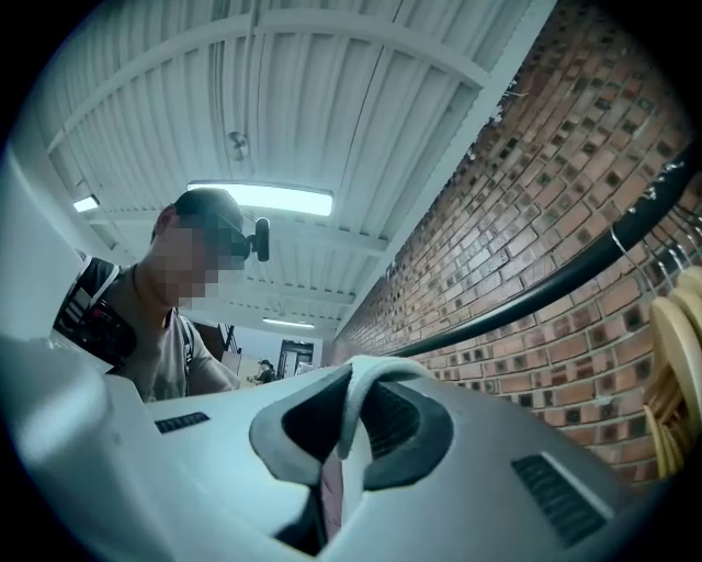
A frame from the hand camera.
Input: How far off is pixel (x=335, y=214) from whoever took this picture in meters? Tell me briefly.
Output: Roughly 1.64 m.
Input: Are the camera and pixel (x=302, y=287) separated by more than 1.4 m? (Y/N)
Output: Y
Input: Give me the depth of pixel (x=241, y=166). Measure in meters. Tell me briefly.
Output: Approximately 1.14 m.
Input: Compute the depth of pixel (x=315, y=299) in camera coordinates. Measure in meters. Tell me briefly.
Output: Roughly 3.04 m from the viewpoint.
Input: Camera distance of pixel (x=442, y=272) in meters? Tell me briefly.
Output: Approximately 0.83 m.
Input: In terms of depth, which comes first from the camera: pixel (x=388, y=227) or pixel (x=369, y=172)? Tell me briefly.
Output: Should be pixel (x=369, y=172).
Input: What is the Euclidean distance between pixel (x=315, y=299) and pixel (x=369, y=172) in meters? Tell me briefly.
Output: Just about 2.33 m.
